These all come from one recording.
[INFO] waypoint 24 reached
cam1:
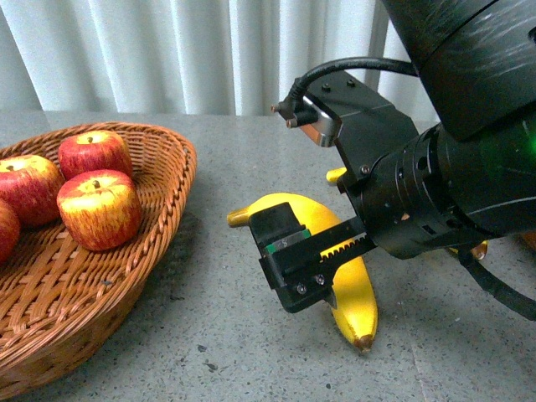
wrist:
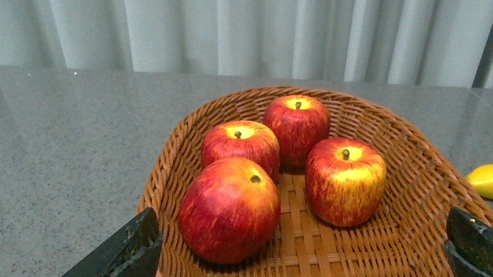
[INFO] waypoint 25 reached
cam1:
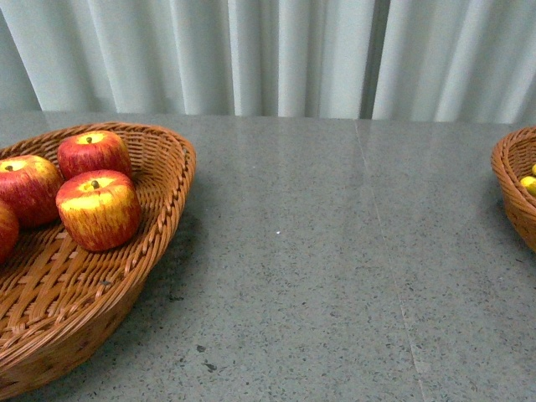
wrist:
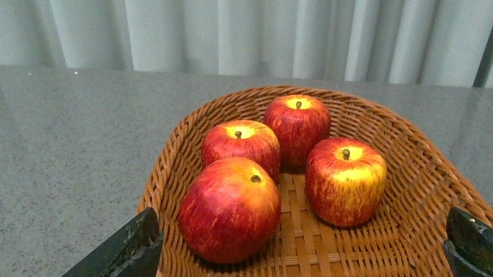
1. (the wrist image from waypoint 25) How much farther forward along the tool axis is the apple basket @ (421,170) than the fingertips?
Around 17.4 centimetres.
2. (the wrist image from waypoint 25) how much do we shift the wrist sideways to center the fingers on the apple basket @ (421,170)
13.0 centimetres to the right.
